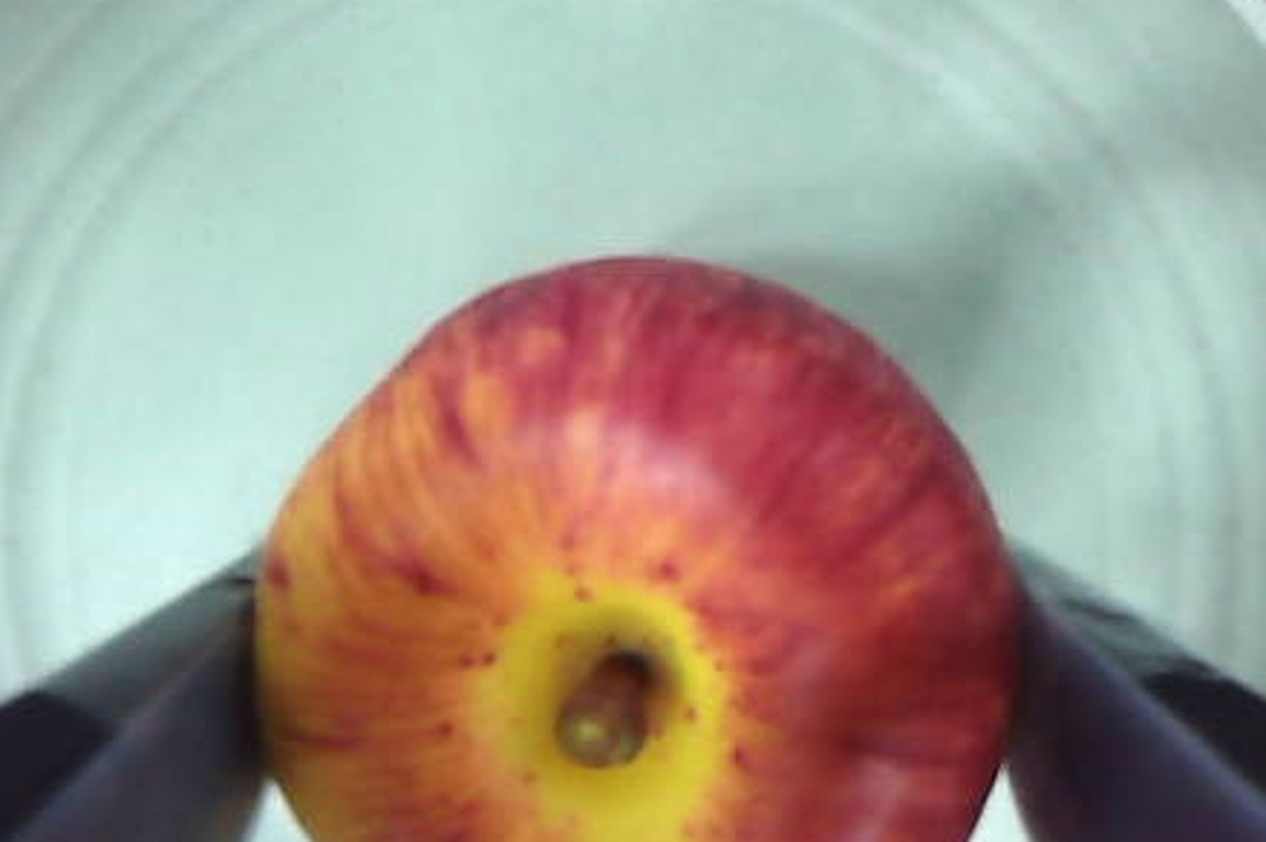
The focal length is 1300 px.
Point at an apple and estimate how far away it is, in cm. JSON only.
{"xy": [635, 601], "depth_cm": 10.3}
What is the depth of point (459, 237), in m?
0.181
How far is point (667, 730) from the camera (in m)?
0.104
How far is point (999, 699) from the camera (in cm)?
10.6
